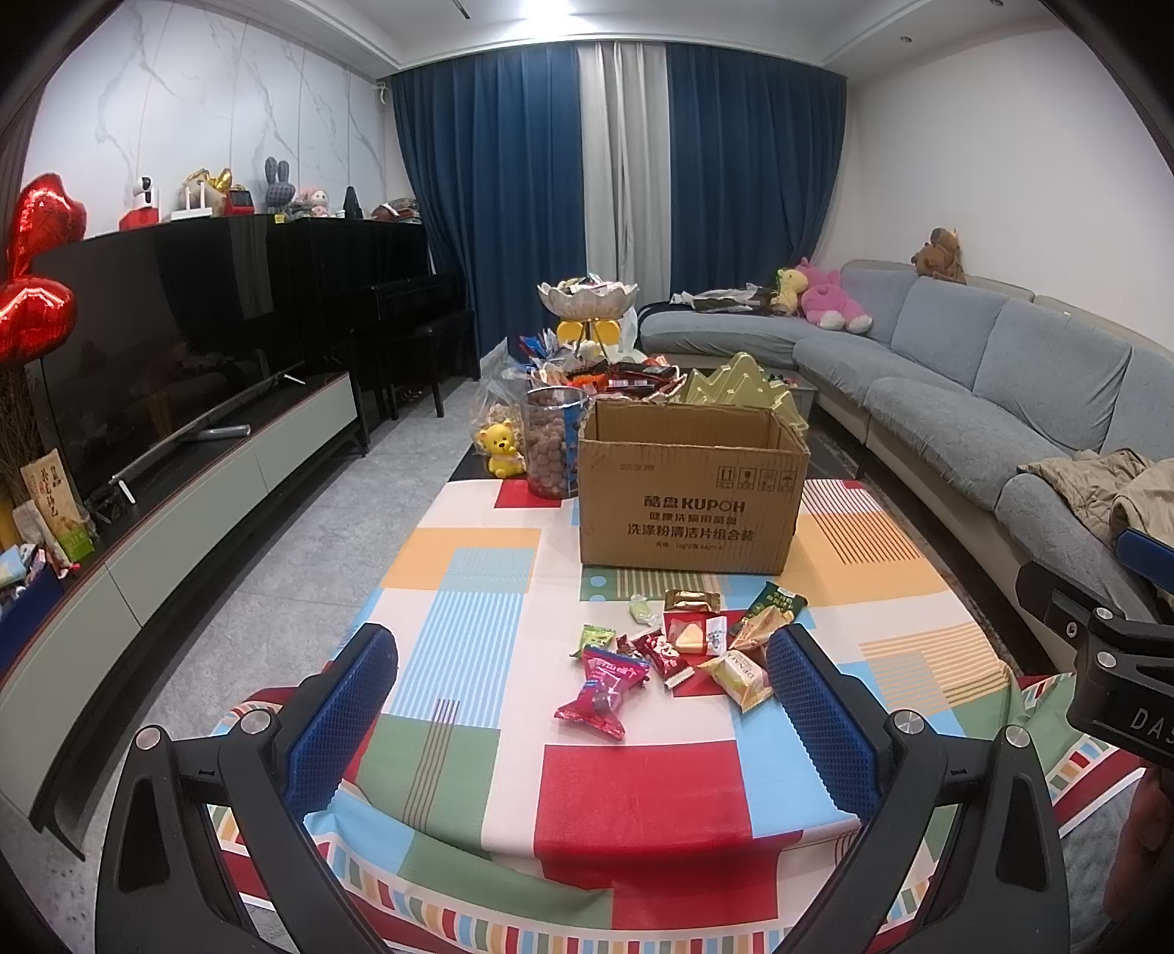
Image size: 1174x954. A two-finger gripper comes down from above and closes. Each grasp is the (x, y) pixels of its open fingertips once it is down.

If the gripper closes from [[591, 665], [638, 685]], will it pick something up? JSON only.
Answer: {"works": false, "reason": "too_narrow"}

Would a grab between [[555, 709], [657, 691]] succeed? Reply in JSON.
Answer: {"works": false, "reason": "slips"}

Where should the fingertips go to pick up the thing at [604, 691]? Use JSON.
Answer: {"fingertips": [[572, 690], [635, 708]]}

